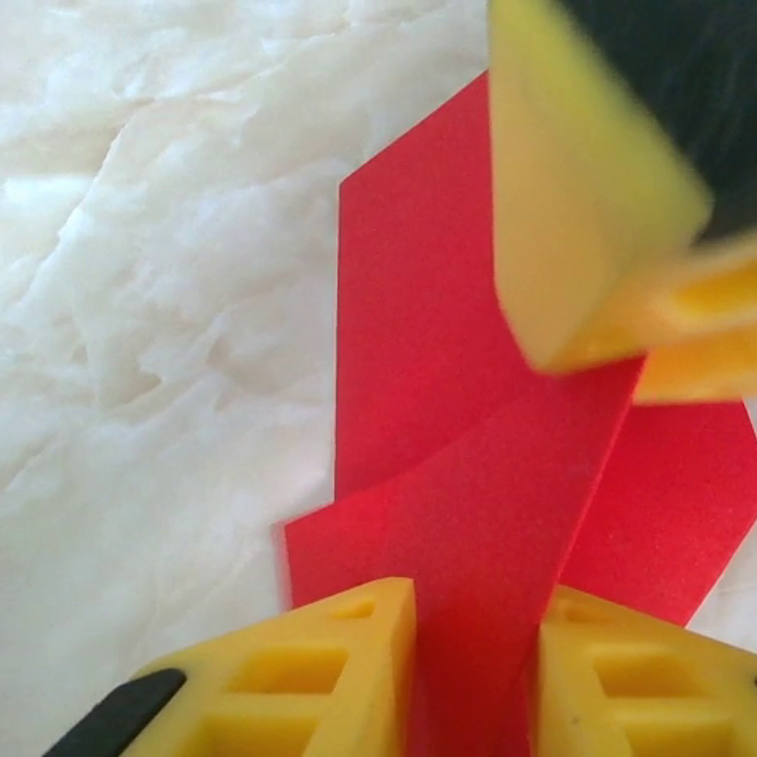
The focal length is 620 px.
Compute the x-y correction (tool frame, no approach) needed to point the gripper at the red paper near (470, 456).
Left by 0mm and up by 19mm.
Depth estimate for the red paper near (470, 456), please.
97mm.
